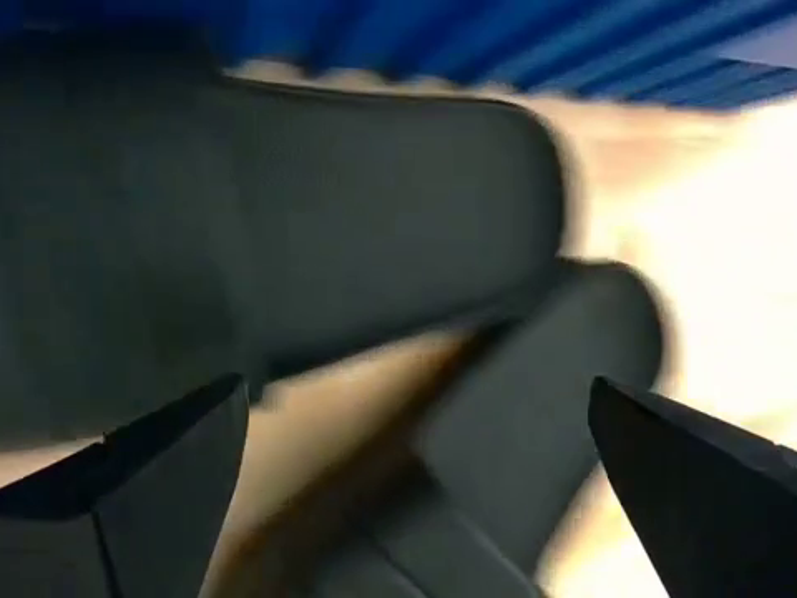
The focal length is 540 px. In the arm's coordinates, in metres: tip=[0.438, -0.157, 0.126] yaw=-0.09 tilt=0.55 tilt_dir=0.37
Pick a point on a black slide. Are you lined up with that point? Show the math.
Black slide: pixel (138, 225)
Spot straight below the gripper: (313, 348)
Error right in the picture ≈ -0.047 m
Error up in the picture ≈ 0.037 m
Picture right, in the arm's axes = (cos(yaw), sin(yaw)) = (cos(-0.09), sin(-0.09)) = (0.996, -0.090)
Picture up, in the arm's axes = (-sin(yaw), cos(yaw)) = (0.090, 0.996)
Move = error right · picture right + error up · picture up = -0.047 · (0.996, -0.090) + 0.037 · (0.090, 0.996) = (-0.043, 0.041) m
New position = tip + move = (0.438, -0.157) + (-0.043, 0.041) = (0.395, -0.116) m
Length of the move = √((-0.043)² + 0.041²) = 0.059 m
Lined up (within 0.02 m)? 0.059 ≥ 0.02, so no
